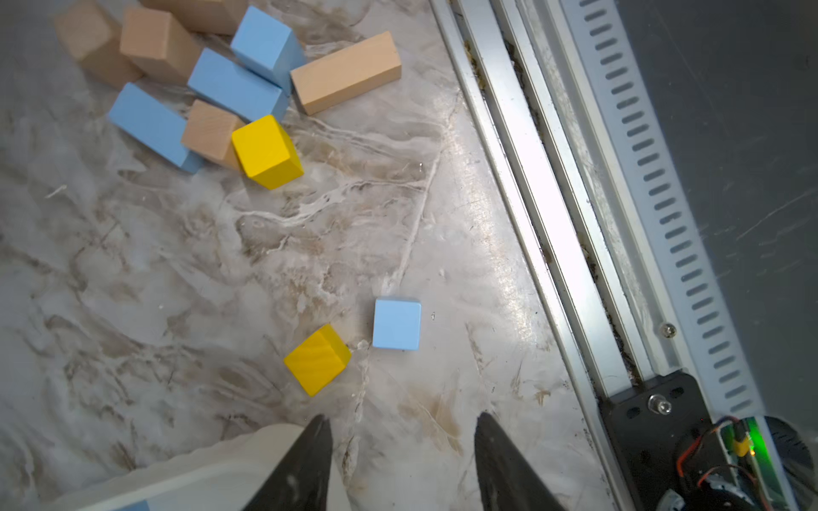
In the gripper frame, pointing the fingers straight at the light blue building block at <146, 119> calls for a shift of 7 in to the left and 3 in up.
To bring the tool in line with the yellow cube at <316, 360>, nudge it left.
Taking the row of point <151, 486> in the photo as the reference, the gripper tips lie above it.
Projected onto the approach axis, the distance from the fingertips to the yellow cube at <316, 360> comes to 3 in.
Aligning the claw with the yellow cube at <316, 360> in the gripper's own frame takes 2 in to the left and 2 in down.
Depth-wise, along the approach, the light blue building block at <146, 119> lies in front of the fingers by 6 in.
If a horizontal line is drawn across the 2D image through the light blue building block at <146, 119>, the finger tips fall below it.
